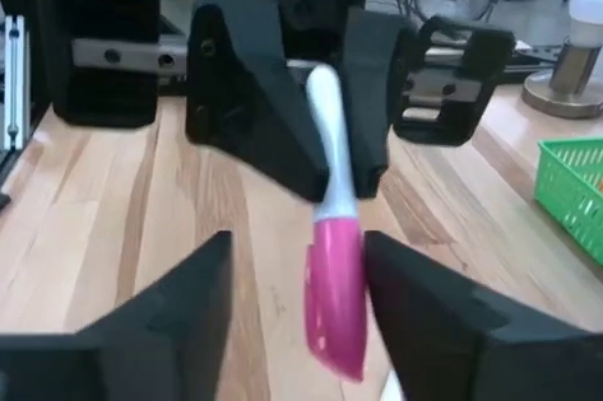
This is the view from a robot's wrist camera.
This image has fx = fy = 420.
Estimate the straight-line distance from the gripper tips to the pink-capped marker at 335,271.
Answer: 1.4 cm
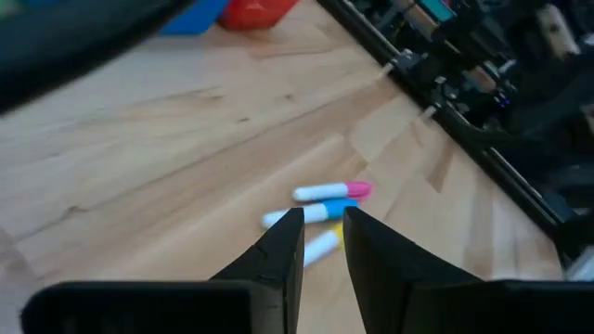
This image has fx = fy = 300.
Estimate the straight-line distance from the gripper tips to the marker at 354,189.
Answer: 14.5 cm
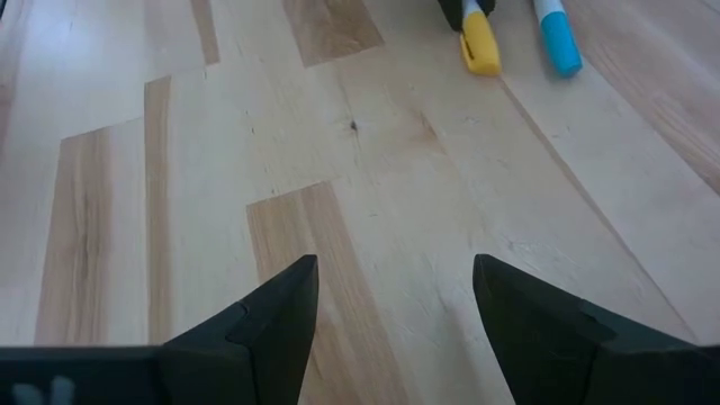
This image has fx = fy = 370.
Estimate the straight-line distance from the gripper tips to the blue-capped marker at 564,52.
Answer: 13.9 cm
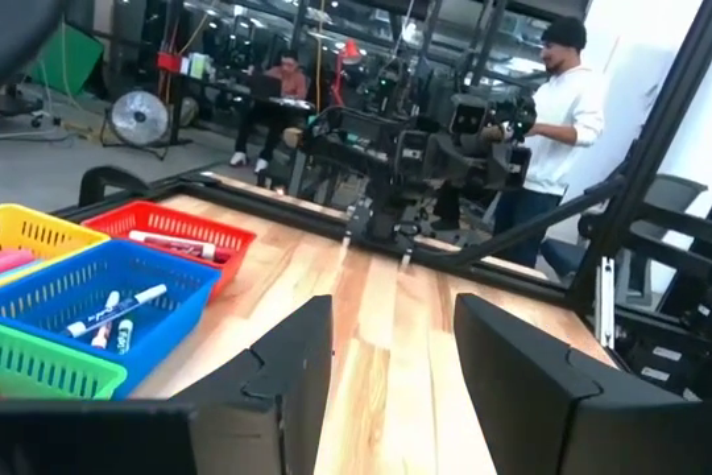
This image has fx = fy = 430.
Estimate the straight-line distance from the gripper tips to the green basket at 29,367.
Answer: 26.6 cm
